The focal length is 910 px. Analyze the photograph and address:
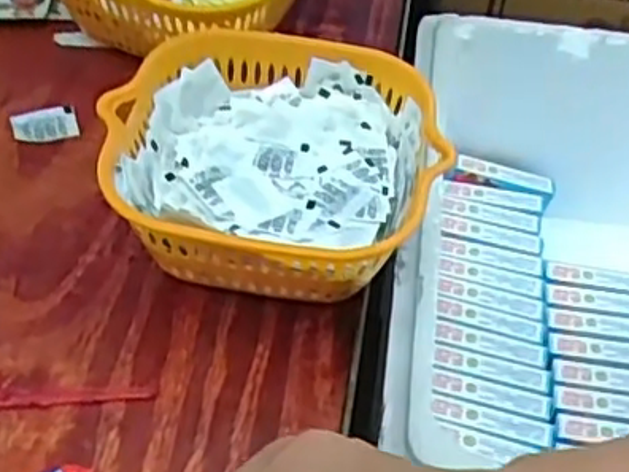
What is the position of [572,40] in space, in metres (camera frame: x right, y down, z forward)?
(0.200, -0.151, 0.696)

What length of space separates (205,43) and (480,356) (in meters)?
0.334

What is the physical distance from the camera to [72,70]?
20.27 inches

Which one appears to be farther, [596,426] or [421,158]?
[596,426]

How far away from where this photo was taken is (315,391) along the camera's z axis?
0.377 meters

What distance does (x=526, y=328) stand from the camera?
0.680 m

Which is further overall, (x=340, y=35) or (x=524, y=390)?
(x=524, y=390)

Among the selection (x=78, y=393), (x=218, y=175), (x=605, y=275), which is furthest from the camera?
(x=605, y=275)

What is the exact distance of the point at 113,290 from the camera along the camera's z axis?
0.408 meters

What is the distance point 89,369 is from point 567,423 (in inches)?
14.75

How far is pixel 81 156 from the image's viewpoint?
1.520 feet

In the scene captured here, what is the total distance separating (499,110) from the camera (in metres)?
0.750

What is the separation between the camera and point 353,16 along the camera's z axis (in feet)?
1.824

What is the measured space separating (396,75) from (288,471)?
0.243 metres

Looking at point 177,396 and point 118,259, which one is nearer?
point 177,396

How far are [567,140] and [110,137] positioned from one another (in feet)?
1.604

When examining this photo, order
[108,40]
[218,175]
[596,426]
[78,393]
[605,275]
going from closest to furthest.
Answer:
[78,393] → [218,175] → [108,40] → [596,426] → [605,275]

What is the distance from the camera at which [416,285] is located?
528mm

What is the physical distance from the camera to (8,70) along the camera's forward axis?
0.512 m

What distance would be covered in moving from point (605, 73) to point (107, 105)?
1.498ft

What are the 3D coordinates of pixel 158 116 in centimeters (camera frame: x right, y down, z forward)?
(-7.2, -5.5, 41.9)

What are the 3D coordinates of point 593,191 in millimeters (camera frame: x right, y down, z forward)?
(250, -40, 808)
